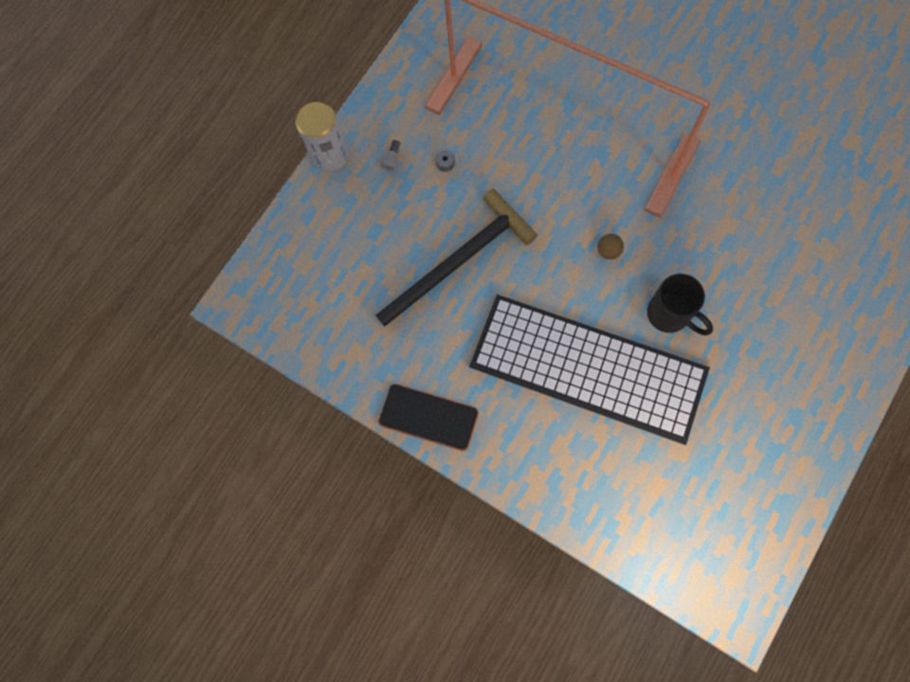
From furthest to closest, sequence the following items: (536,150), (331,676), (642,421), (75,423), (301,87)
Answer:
(301,87) > (75,423) > (331,676) > (536,150) > (642,421)

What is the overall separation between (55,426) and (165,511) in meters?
0.40

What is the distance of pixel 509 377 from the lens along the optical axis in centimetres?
120.4

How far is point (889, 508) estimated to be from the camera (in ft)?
6.26

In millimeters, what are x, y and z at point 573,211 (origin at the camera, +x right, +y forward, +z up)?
(201, 1286, 220)

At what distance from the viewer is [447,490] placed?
1.98 meters

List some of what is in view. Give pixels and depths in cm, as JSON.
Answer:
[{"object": "ball", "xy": [610, 246], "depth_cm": 122.3}, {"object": "hammer", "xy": [463, 255], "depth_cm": 125.0}]

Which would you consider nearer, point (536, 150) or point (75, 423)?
point (536, 150)

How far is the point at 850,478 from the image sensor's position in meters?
1.15

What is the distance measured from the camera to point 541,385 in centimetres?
119.5

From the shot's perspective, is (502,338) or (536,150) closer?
(502,338)

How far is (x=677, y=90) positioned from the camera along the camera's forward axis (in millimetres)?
1083

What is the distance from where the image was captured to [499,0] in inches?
55.17

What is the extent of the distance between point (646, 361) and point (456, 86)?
0.59 meters

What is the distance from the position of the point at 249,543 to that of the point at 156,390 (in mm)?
499

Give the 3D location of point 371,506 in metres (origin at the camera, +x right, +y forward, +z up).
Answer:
(-0.219, 1.976, -0.432)

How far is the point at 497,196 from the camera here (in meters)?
1.27

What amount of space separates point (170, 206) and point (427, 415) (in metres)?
1.40
